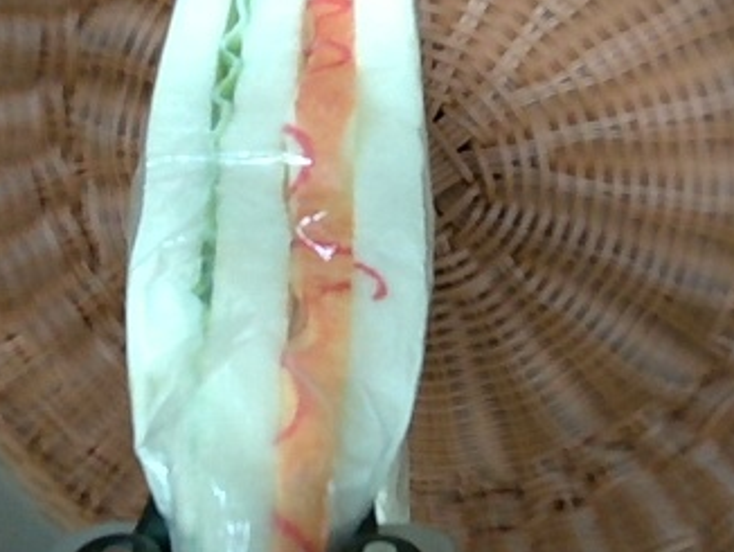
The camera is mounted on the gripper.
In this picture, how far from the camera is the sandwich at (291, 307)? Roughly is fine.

15 cm from the camera.

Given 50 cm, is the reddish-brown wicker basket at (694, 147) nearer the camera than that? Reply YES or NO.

YES

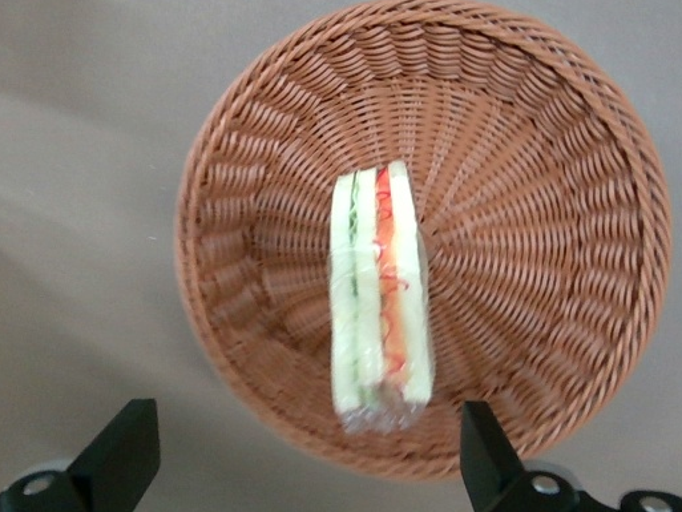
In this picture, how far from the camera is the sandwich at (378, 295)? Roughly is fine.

27 cm from the camera.

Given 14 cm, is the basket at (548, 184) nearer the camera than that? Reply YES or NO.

NO

